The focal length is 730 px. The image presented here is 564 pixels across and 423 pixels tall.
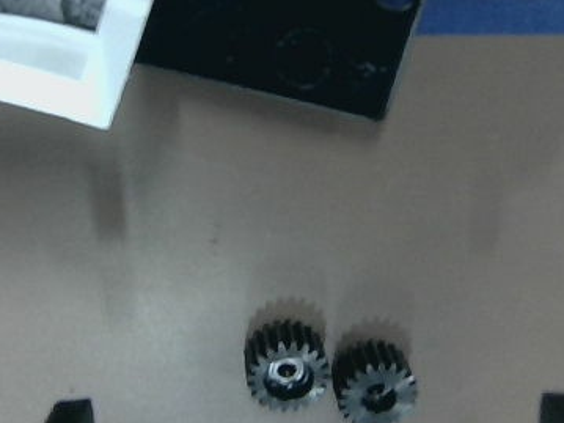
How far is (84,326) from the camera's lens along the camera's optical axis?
0.190 metres

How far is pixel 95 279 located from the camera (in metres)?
0.185

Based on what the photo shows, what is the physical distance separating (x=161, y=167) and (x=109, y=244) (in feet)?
0.080

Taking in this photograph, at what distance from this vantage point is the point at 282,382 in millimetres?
198

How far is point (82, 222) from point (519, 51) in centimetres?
11.3

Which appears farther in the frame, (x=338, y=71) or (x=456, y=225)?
(x=456, y=225)

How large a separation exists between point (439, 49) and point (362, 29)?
0.024 meters

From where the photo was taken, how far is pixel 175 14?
14.9 cm

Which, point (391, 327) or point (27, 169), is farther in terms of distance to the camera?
point (391, 327)

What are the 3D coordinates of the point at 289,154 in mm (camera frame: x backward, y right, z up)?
(-177, 2, 14)

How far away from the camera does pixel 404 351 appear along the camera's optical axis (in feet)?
0.678

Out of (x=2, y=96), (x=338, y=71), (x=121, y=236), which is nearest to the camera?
(x=2, y=96)

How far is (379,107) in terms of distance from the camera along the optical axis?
164 mm

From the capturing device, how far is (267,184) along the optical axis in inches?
7.07

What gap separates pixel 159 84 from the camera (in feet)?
0.543

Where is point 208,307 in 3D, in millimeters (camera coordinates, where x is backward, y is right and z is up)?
(-192, -19, -25)

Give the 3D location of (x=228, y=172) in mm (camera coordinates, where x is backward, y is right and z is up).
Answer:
(-177, -13, 10)

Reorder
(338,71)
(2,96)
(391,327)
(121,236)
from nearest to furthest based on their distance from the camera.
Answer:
(2,96) → (338,71) → (121,236) → (391,327)

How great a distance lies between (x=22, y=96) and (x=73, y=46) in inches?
0.64

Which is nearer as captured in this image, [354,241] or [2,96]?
[2,96]

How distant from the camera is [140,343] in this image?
19.5 cm
